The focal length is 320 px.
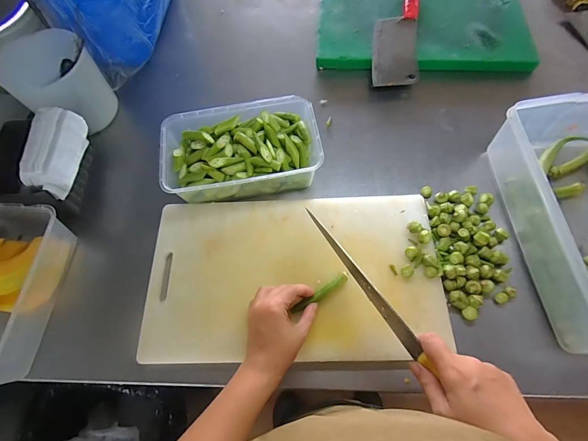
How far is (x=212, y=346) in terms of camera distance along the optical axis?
45.0cm

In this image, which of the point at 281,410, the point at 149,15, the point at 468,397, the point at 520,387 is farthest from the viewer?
the point at 281,410

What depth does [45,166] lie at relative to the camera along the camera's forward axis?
1.565 ft

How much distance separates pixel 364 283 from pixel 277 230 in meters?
0.17

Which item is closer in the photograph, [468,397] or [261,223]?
[468,397]

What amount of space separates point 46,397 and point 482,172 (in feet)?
3.18

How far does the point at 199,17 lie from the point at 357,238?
67.9 centimetres

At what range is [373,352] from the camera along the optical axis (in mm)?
432

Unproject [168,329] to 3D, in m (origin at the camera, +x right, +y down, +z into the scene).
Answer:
(-0.182, 0.157, 0.466)

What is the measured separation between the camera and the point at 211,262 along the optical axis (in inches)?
19.66

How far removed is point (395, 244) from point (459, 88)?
1.272 ft

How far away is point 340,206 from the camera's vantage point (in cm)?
51.5

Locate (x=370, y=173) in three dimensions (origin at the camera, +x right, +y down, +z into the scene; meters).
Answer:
(0.137, -0.084, 0.579)

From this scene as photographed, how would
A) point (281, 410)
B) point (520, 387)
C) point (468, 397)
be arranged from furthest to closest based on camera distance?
point (281, 410), point (520, 387), point (468, 397)

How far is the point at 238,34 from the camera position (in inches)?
30.15

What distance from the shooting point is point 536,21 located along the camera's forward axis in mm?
740

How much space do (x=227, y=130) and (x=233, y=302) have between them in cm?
28.6

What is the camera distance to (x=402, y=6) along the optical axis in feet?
2.35

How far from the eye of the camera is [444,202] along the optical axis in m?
0.53

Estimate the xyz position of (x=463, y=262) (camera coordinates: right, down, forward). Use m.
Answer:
(0.251, 0.062, 0.478)

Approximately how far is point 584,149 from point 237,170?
609 mm

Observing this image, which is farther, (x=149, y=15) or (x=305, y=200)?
(x=149, y=15)

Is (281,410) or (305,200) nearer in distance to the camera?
(305,200)
